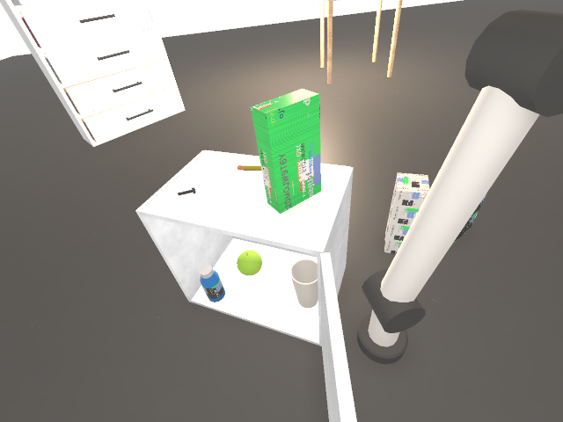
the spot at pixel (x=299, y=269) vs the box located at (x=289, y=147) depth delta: 23 cm
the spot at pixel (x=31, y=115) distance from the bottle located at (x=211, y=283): 221 cm
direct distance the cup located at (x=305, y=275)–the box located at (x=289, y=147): 34 cm
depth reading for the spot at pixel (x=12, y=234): 98 cm
